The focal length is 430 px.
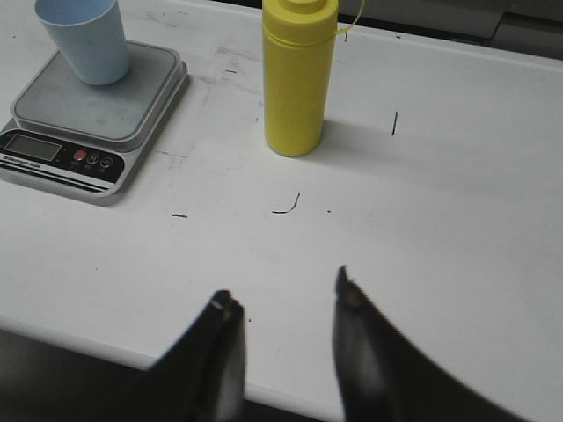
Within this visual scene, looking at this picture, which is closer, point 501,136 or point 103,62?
point 103,62

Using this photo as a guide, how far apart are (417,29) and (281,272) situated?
0.399 metres

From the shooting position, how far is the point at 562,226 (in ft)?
1.409

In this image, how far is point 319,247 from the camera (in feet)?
1.352

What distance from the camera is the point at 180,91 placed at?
518mm

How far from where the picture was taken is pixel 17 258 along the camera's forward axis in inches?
15.66

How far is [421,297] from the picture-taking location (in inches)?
15.25

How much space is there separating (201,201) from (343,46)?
0.294 metres

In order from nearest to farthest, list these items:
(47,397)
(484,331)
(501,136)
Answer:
(484,331) < (501,136) < (47,397)

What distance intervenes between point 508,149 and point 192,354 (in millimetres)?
491

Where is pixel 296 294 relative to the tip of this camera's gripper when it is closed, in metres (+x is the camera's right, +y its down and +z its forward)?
(0.013, 0.051, 0.270)

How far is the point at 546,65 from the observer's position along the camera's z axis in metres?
0.555

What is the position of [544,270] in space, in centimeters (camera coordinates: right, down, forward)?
(24.6, 6.4, 40.4)

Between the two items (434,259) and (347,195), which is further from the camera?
(347,195)

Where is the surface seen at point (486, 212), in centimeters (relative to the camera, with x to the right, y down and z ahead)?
(20.7, 1.2, 43.7)

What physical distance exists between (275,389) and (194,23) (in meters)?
0.473

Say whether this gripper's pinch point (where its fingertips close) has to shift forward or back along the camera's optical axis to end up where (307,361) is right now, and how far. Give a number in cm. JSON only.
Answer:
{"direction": "forward", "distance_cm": 23.9}

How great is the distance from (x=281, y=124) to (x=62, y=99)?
233 millimetres

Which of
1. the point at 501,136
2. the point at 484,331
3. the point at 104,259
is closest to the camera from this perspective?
the point at 484,331

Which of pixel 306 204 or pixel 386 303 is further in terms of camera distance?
pixel 306 204

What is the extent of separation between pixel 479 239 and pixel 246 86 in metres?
0.311

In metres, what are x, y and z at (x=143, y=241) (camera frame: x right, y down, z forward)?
(-0.128, 0.038, 0.411)

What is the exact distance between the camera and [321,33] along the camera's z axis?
0.342 metres

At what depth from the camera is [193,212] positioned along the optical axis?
1.409 feet

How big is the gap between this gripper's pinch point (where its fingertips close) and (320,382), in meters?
0.259

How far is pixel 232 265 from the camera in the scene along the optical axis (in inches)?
15.75

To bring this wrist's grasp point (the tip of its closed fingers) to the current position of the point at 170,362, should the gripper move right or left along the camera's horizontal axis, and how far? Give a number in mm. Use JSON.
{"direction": "left", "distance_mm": 22}
